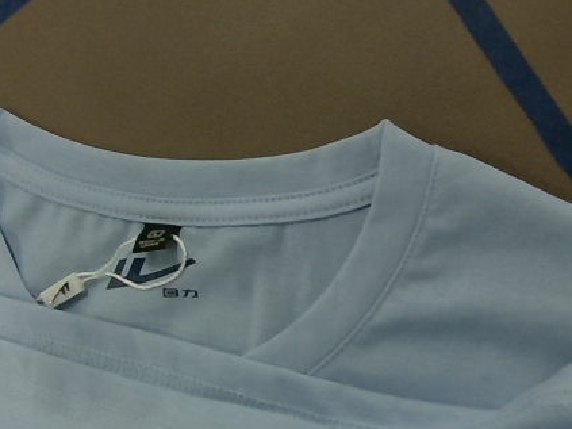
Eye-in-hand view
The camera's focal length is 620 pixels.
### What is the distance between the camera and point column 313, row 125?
0.227 m

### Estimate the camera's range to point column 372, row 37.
0.223 m

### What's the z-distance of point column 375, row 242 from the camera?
0.217 m

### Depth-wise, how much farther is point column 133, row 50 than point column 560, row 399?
0.060 m

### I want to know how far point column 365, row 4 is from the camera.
0.224 m

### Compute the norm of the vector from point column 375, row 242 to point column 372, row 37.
0.073 m

